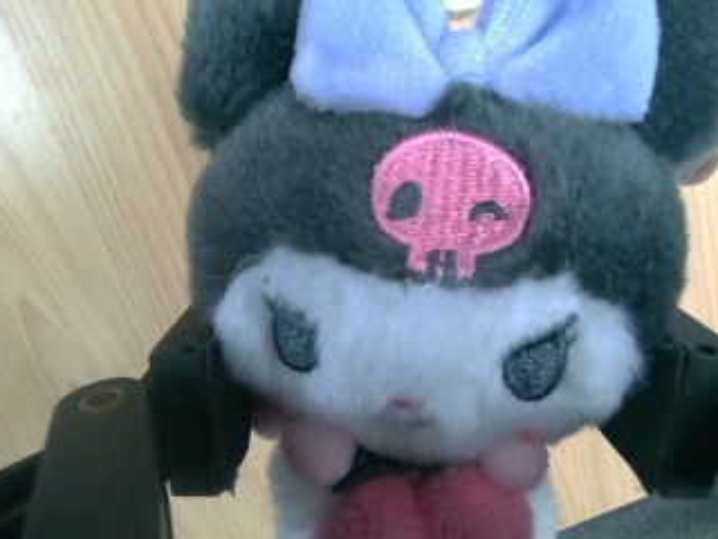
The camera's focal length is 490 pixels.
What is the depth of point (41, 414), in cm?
29.3
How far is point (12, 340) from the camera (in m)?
0.280
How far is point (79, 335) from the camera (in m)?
0.285
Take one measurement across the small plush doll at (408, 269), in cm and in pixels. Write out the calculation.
True size: about 6.6 cm
Opposite edges: (191, 269), (683, 269)
Size in pixels = 683 - 191 = 492 px
